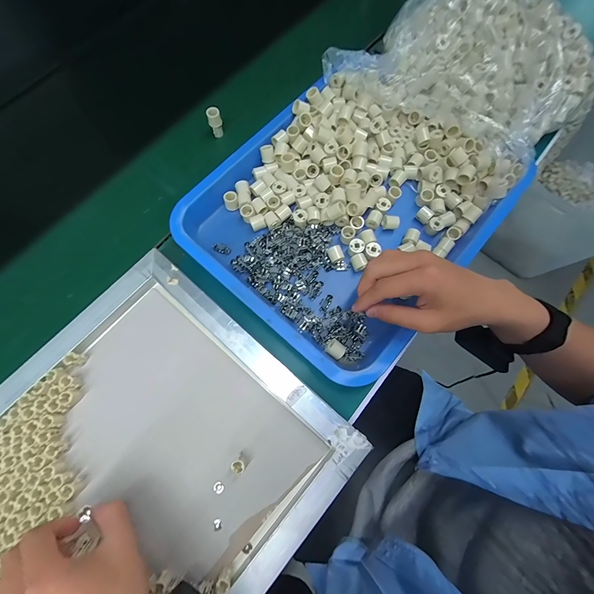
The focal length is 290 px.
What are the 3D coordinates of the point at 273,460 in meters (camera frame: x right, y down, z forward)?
(-0.027, 0.191, 0.344)

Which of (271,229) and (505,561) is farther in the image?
(271,229)

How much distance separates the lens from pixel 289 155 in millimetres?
413

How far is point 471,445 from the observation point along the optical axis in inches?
13.86

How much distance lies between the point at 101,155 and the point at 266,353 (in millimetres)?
655

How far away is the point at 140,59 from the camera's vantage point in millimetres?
645

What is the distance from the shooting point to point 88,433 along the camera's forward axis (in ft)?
1.135

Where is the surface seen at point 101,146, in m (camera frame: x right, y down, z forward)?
(-0.447, -0.344, 0.671)

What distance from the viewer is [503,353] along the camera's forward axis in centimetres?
34.4

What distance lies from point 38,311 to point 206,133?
36.3cm

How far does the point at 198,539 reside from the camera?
31.9cm

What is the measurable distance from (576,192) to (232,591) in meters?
1.490

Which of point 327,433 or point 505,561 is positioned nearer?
point 505,561

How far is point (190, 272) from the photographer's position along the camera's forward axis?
40.8cm

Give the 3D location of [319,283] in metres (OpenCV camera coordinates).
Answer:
(0.030, -0.018, 0.393)

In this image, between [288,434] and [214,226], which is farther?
[214,226]

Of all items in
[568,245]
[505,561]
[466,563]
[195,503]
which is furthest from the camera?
[568,245]

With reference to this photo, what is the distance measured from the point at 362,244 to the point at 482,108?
24.1 centimetres

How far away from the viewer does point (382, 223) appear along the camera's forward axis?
0.414 metres

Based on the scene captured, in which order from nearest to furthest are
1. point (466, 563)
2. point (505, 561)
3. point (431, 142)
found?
point (505, 561) → point (466, 563) → point (431, 142)

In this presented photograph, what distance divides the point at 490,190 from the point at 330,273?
0.250m

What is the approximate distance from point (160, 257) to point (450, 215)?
39.9 centimetres

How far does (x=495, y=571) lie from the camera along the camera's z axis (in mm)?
228
